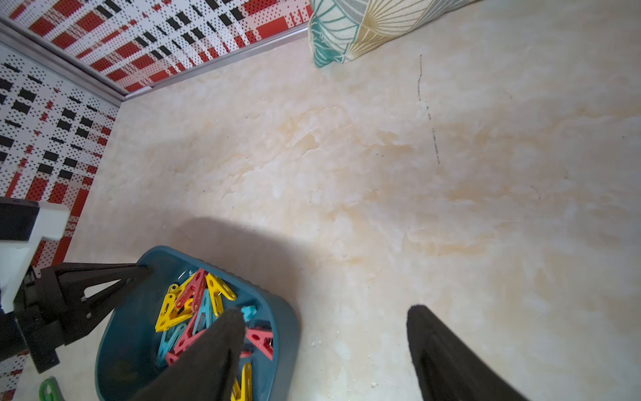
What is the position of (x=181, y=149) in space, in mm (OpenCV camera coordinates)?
(-283, -92, 454)

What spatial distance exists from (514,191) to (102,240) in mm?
702

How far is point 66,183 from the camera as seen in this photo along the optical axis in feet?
1.839

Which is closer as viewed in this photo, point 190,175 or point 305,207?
point 305,207

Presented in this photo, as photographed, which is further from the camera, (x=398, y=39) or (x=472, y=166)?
(x=398, y=39)

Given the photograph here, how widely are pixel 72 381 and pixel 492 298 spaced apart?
64.1 centimetres

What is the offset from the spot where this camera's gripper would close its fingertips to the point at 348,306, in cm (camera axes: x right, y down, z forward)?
(2.9, 5.8, 14.7)

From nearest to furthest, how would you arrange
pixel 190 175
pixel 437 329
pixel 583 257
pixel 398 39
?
1. pixel 437 329
2. pixel 583 257
3. pixel 398 39
4. pixel 190 175

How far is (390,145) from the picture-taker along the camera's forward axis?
0.277 metres

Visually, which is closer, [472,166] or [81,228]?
[472,166]

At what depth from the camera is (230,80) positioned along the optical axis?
45.7 centimetres

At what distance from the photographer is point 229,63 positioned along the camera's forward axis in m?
0.476

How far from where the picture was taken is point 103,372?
26.7 cm

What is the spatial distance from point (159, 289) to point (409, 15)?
1.523 feet

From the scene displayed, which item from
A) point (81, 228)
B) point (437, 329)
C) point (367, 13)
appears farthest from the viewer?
point (81, 228)

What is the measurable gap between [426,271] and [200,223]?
1.111 ft

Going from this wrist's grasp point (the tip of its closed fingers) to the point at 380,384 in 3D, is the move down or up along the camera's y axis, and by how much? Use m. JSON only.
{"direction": "down", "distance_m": 0.113}

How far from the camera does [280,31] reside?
447mm

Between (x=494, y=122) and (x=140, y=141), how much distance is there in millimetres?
683

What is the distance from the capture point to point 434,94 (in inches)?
10.75

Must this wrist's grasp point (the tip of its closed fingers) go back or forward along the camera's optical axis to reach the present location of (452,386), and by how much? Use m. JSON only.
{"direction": "back", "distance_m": 0.029}

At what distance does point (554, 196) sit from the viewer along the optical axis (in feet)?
0.655

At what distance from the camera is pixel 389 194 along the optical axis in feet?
0.851

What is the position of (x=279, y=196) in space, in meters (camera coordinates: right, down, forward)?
(-0.060, -0.002, 0.322)

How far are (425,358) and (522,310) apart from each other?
0.556 feet

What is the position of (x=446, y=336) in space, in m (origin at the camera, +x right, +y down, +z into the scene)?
(0.041, 0.043, 0.074)

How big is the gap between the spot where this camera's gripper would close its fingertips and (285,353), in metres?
0.150
